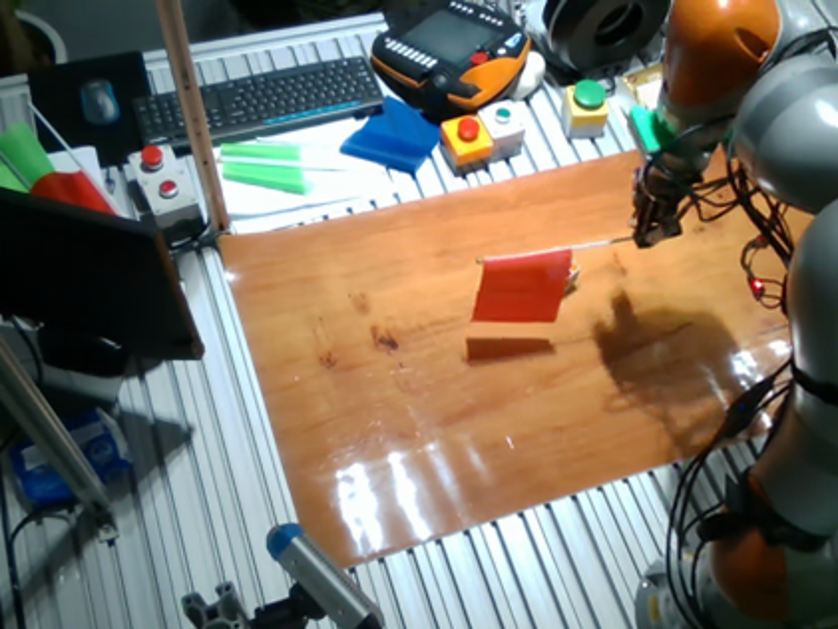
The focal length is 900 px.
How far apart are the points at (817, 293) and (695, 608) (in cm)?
54.4
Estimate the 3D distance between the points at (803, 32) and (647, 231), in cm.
36.8
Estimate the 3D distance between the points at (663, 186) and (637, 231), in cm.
14.5
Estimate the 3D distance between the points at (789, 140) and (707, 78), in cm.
20.1
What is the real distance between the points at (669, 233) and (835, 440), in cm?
48.2
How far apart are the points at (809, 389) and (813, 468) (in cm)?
8.6
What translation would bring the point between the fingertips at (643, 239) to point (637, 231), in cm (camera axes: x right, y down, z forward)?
-1.1, -1.1, -1.0
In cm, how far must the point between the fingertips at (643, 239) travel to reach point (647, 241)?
3.0
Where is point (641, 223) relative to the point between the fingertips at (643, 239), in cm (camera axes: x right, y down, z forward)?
-0.8, -2.1, -2.5
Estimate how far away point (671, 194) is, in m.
1.238
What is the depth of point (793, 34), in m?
1.041
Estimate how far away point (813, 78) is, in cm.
89.2
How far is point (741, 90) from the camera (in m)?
1.055
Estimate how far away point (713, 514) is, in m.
1.010
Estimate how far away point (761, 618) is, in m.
0.979
